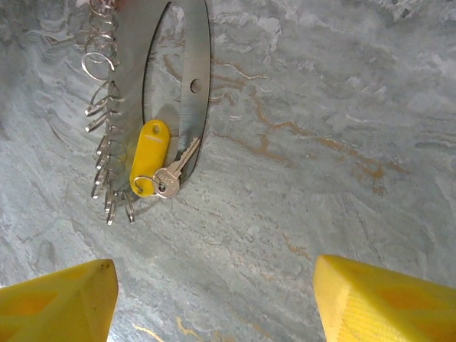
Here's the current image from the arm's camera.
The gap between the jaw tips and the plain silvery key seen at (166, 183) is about 9.2 cm.
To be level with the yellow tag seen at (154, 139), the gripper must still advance 10.2 cm.
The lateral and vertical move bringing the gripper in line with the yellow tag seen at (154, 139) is 3.6 cm left and 0.4 cm up.
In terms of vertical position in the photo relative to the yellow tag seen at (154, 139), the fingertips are further down.
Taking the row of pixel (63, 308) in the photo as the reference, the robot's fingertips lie above it.
